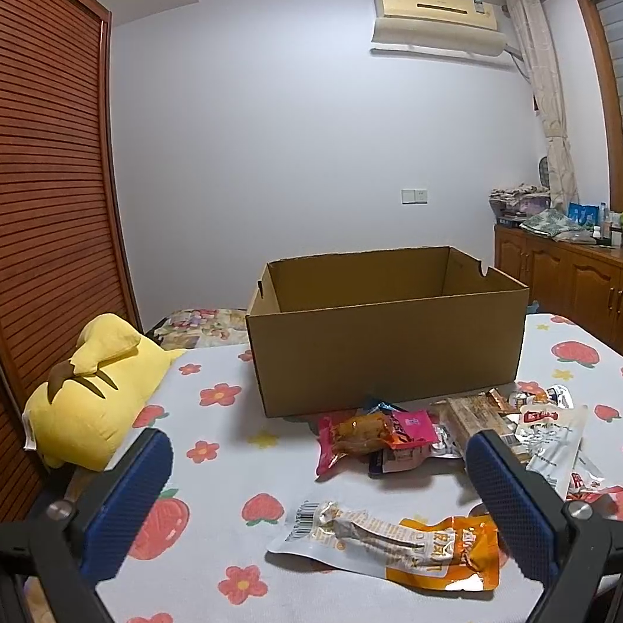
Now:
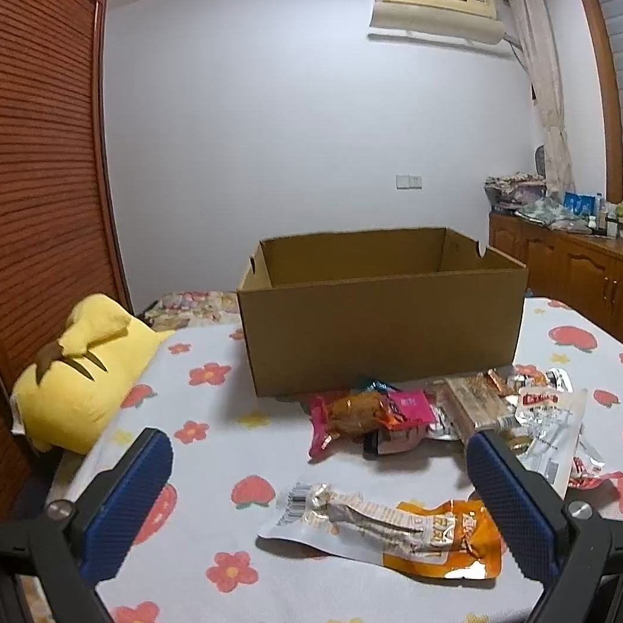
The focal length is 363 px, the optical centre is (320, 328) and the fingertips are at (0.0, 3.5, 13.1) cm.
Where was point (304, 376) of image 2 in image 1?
[312, 397]
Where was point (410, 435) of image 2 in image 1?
[414, 454]
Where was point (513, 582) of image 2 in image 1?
[510, 593]
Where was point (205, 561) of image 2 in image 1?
[217, 575]
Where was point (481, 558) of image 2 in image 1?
[480, 571]
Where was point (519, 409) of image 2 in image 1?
[520, 427]
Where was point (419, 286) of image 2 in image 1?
[423, 308]
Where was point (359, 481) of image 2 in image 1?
[364, 498]
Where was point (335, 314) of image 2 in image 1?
[341, 338]
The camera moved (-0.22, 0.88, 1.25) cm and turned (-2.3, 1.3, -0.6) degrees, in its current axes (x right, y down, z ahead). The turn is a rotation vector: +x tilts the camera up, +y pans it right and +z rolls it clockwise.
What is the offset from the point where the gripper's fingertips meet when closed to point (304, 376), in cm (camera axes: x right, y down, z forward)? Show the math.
Match in image 1: (312, 397)
Lens distortion: small
With the camera's turn undone = (312, 397) rotated by (2.3, -1.3, 0.6) degrees = (303, 382)
Shift in y = 382 − 376 = 6 px, too small to triangulate
Depth ≈ 36.7 cm
Right of the camera = (x − centre x) × depth ÷ focal length = (304 − 320) × 36.7 ÷ 363 = -1.6 cm
Down from the camera = (y − centre y) × depth ÷ focal length = (376 − 328) × 36.7 ÷ 363 = 4.9 cm
Offset = (right, down, depth) − fingertips = (-1.6, 4.9, 36.7) − (0.0, 3.5, 13.1) = (-1.6, 1.4, 23.6) cm
Is that point where the fingertips would close? no
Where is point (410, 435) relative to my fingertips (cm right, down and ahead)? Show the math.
Match in image 1: (414, 454)
Lens distortion: small
With the camera's turn undone = (414, 454) rotated by (2.3, -1.3, 0.6) degrees = (403, 438)
Shift in x = 403 − 410 = -7 px, too small to triangulate
Depth ≈ 29.0 cm
Right of the camera ≈ 7.6 cm
Down from the camera ≈ 9.0 cm
Offset = (right, down, depth) − fingertips = (7.6, 9.0, 29.0) − (0.0, 3.5, 13.1) = (7.6, 5.5, 15.9) cm
Is that point where the fingertips would close? no
